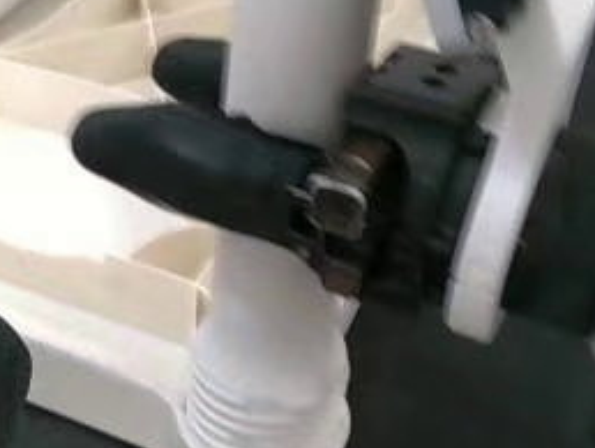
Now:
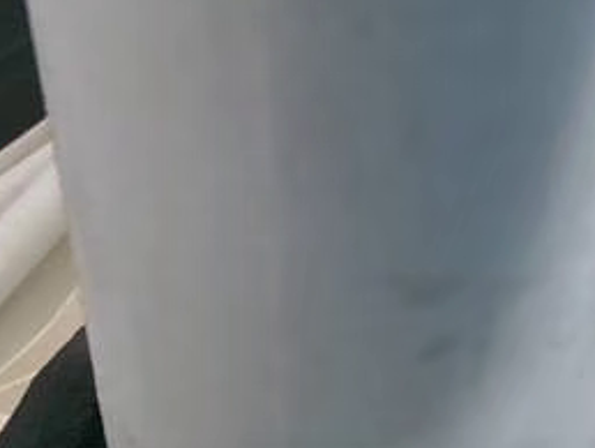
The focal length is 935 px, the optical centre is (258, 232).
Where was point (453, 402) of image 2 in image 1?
out of view
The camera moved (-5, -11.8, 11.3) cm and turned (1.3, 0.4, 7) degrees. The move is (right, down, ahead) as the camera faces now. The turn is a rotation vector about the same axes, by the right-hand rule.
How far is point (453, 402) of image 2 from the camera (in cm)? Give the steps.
Match in image 1: out of view, so can't triangulate
Depth by eye ≈ 5.2 cm
